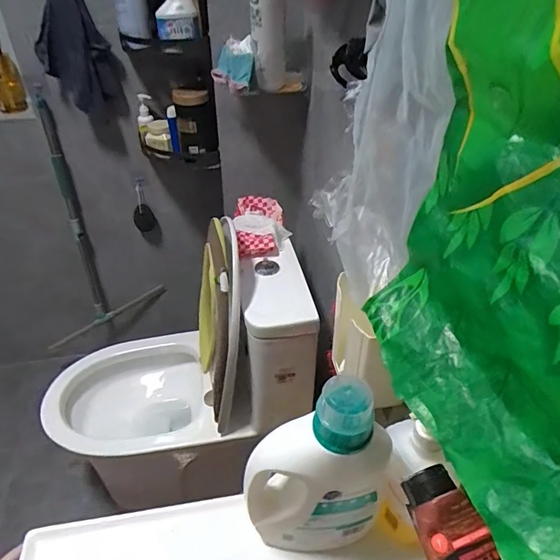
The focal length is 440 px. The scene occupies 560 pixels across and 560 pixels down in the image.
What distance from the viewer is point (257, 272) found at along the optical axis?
3.267ft

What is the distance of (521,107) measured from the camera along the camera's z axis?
150mm

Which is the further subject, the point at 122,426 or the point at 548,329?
the point at 122,426

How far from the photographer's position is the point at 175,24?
953 millimetres

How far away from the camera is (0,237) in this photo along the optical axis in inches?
51.71

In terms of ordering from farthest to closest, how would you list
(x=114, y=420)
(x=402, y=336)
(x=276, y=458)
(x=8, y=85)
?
(x=114, y=420) → (x=8, y=85) → (x=276, y=458) → (x=402, y=336)

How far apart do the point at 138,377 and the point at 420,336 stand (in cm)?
122.1

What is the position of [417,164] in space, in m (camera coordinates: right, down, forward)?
(0.066, -0.055, 0.212)

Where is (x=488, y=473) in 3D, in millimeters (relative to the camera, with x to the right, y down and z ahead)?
(75, 70, 160)

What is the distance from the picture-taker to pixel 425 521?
1.182ft

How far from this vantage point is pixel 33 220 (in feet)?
4.20

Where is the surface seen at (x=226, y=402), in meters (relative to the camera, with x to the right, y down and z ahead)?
(-0.123, 0.280, 1.013)

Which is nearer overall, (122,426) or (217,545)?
(217,545)

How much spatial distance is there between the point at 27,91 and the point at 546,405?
1287 millimetres

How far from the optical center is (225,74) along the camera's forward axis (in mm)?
986

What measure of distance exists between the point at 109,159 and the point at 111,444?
75.6 centimetres

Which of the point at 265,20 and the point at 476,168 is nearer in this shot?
the point at 476,168

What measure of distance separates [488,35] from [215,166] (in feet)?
3.51

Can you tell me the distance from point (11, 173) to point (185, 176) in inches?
19.13

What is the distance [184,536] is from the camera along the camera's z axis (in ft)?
1.67

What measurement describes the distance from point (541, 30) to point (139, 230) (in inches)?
57.28

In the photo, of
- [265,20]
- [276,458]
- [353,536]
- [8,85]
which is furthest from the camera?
[8,85]

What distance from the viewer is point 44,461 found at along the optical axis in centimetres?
142.0
